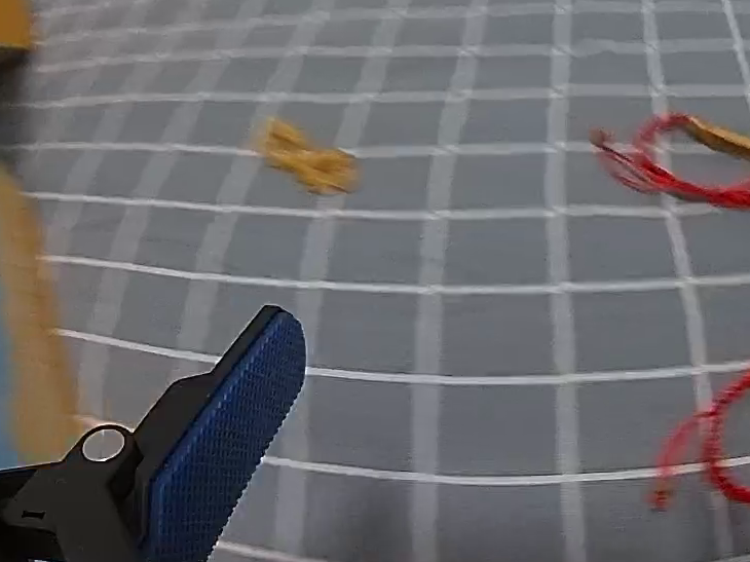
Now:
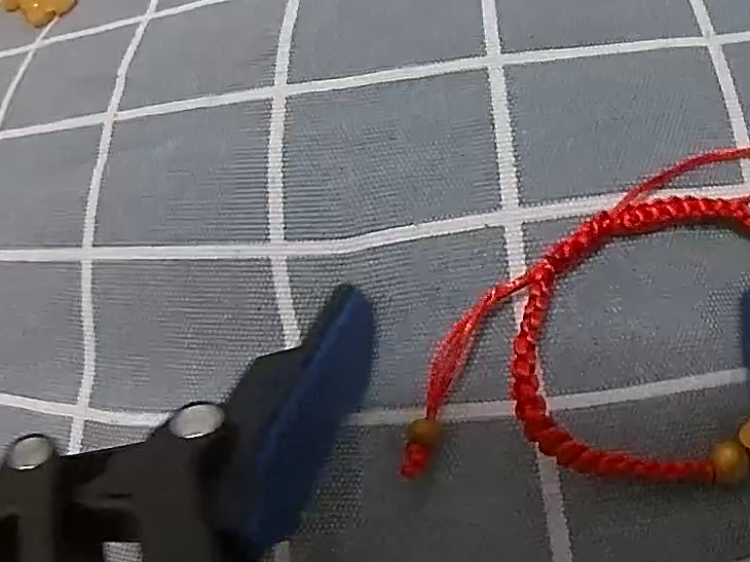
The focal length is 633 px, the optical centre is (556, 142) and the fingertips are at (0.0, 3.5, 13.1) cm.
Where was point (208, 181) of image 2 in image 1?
[518, 340]
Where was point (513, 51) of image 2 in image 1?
[696, 276]
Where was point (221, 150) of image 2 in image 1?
[522, 321]
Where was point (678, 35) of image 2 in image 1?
out of view
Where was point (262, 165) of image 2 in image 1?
[550, 332]
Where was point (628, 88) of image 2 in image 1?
out of view
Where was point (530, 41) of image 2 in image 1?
[706, 270]
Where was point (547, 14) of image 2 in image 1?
[712, 254]
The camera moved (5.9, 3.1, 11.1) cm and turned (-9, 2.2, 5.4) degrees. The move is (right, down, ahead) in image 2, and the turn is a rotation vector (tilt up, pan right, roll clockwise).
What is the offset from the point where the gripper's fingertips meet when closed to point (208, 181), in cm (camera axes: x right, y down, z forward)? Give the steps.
In image 1: (518, 340)
Lens distortion: too large to triangulate
Depth: about 12.5 cm
Right of the camera: about -7.7 cm
Down from the camera: about 0.9 cm
From the fingertips = (right, down, depth) - fingertips = (-7.7, 0.9, 12.5) - (0.0, 3.5, 13.1) = (-7.7, -2.6, -0.6) cm
Between the fingers? no
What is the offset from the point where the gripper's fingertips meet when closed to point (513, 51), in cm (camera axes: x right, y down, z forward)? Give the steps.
In image 1: (696, 276)
Lens distortion: small
Corrected for the turn = (696, 276) rotated by (9, -2.2, -5.4) degrees = (675, 162)
Disparity in x = 675 - 513 = 162 px
Pixels from centre = 675 - 556 = 119 px
Depth = (focal length * move right - pixels from centre * move ahead) / disparity = (633 * 5.9 - 119 * 11.1) / 162 = (3734.7 - 1320.9) / 162 = 2413.8 / 162 = 14.9 cm
Right of the camera = (x - centre x) * depth / focal length = (513 - 556) * 14.9 / 633 = -1.0 cm
Down from the camera = (y - centre y) * depth / focal length = (51 - 142) * 14.9 / 633 = -2.1 cm
From the fingertips = (right, down, depth) - fingertips = (-1.0, -2.1, 14.9) - (0.0, 3.5, 13.1) = (-1.0, -5.6, 1.8) cm
Between the fingers? no
